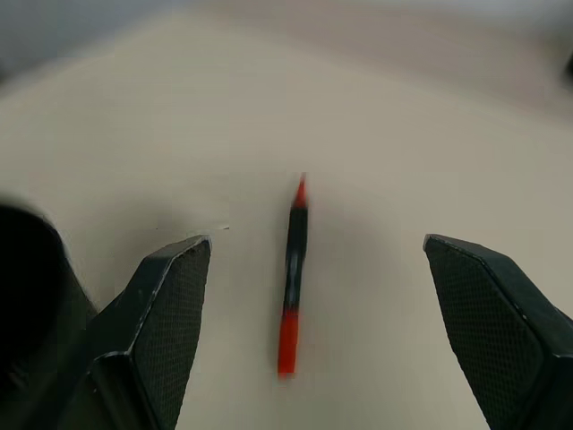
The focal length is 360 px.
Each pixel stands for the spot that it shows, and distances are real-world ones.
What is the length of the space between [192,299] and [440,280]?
0.065m

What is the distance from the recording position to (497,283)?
0.070 metres

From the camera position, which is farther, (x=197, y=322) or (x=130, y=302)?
(x=197, y=322)

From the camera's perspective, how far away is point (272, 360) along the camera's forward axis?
0.174 m

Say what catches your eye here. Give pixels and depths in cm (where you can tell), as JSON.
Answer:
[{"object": "table", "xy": [403, 134]}, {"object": "red marker", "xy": [291, 279], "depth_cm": 19.7}]

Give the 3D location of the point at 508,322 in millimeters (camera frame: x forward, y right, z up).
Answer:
(65, 41, -20)

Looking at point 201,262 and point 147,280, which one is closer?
point 147,280

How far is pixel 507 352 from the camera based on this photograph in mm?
65

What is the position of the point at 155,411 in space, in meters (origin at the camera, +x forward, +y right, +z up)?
(0.061, -0.023, -0.034)

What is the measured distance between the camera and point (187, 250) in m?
0.085

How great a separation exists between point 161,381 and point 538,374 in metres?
0.065

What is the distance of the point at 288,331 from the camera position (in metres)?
0.178

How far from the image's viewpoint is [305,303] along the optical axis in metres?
0.193

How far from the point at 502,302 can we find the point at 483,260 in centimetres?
1.2

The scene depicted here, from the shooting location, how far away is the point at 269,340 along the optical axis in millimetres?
181

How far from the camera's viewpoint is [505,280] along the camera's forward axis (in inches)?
2.75

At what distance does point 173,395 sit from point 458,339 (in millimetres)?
64
